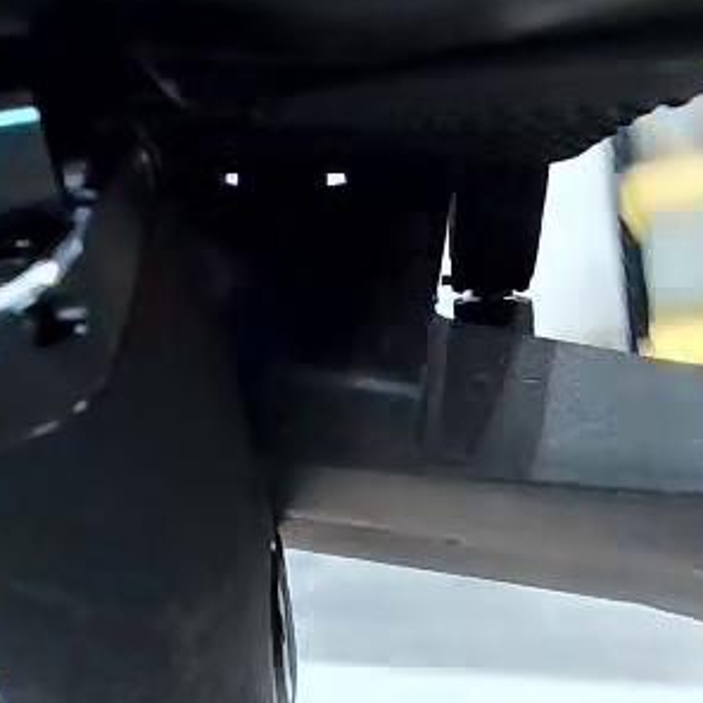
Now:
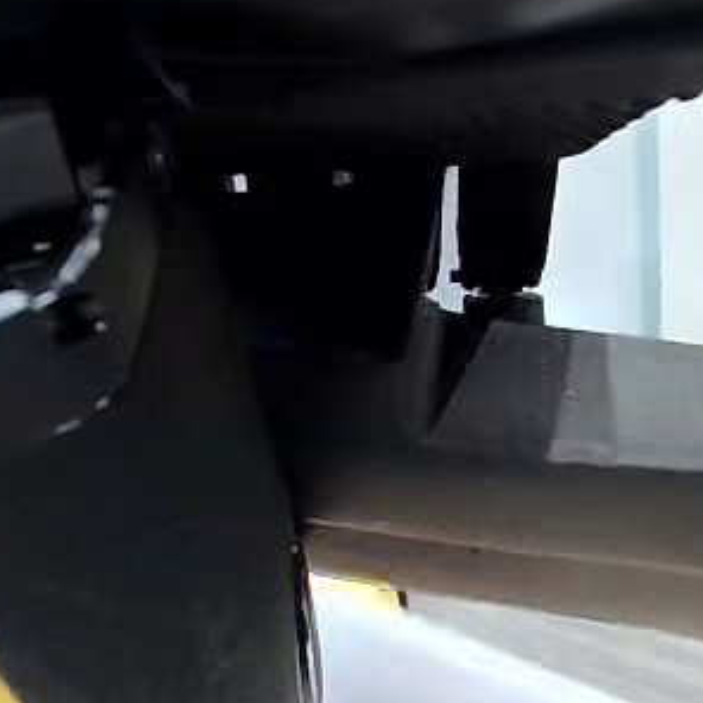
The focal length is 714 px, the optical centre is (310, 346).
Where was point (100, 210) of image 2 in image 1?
moved
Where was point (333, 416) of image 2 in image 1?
moved
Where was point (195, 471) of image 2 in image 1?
on the gripper
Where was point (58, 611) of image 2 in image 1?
on the gripper
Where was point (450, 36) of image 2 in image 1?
on the gripper
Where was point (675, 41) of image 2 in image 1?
on the gripper
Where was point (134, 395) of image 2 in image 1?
on the gripper
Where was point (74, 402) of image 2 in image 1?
on the gripper
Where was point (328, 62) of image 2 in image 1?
on the gripper
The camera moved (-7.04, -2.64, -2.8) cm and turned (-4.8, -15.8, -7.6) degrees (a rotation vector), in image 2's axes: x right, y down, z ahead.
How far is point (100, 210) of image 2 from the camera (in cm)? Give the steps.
Match in image 1: it moved, so can't triangulate
Depth ≈ 6.5 cm
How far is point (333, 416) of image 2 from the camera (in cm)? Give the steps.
Match in image 1: it moved, so can't triangulate
Depth ≈ 10.0 cm
